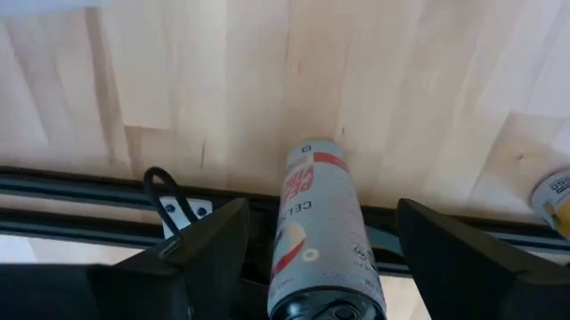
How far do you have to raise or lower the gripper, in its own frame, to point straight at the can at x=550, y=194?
Down by 5.9 cm.
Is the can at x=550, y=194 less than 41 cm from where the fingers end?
Yep.
